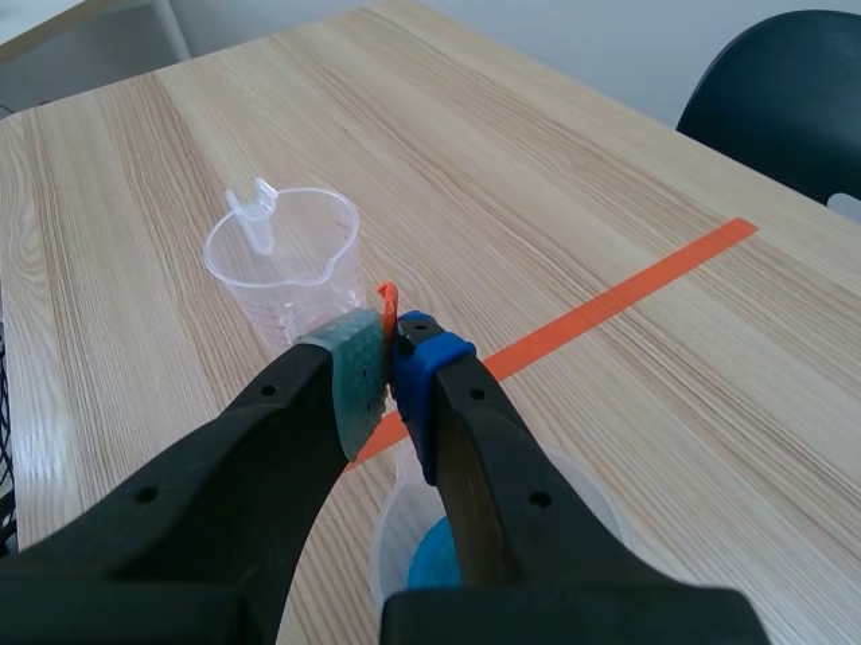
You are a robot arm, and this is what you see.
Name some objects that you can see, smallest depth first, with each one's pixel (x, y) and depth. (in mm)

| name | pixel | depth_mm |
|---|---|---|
| blue round object | [433, 563] | 254 |
| clear plastic bowl | [412, 507] | 289 |
| orange tape strip | [583, 319] | 364 |
| clear plastic measuring cup | [289, 258] | 369 |
| dark green chair | [782, 100] | 496 |

